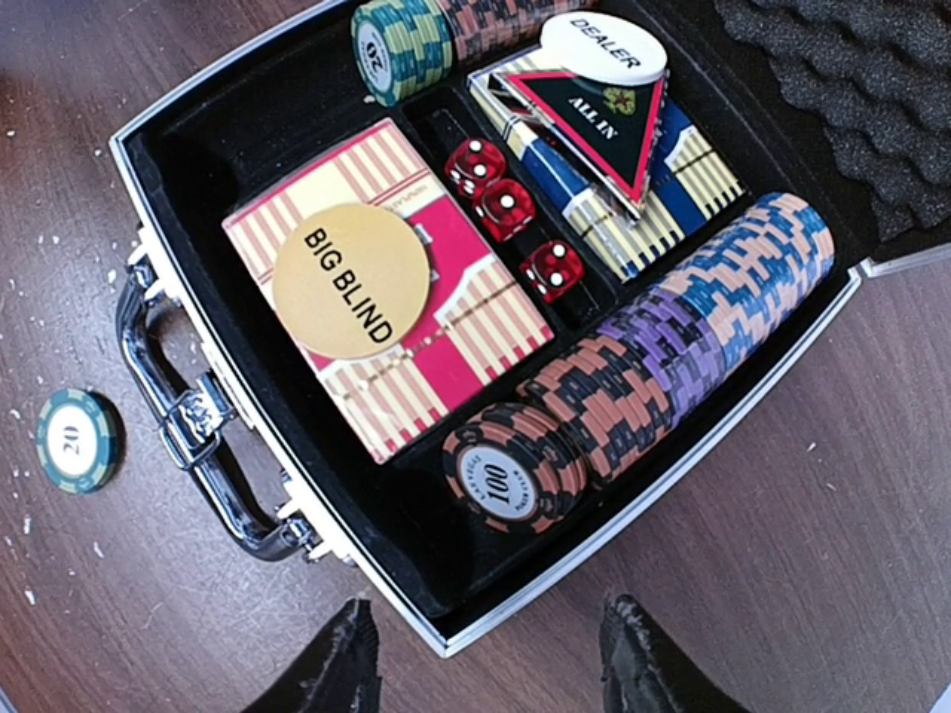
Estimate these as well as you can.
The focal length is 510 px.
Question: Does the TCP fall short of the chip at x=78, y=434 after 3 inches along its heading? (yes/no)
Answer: no

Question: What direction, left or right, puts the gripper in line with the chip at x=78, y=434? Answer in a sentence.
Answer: Aligning the TCP with the chip at x=78, y=434 requires a shift to the left.

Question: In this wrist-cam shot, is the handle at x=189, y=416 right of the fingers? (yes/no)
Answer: no

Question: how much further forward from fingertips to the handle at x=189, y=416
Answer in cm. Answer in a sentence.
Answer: Along where the gripper points, the separation between its tips and the handle at x=189, y=416 is 5.4 centimeters.

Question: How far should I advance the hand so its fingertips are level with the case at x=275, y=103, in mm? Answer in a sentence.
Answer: To be level with the case at x=275, y=103, the gripper must still advance 123 millimeters.

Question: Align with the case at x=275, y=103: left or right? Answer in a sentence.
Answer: To grasp the case at x=275, y=103, the jaws have to slide left.

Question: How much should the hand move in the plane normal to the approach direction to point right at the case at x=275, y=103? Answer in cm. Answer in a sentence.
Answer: Aligning the claw with the case at x=275, y=103 in the gripper's frame takes 8.0 centimeters left and 10.7 centimeters up.

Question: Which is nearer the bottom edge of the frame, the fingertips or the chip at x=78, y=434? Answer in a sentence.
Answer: The fingertips are closer to the bottom edge than the chip at x=78, y=434.

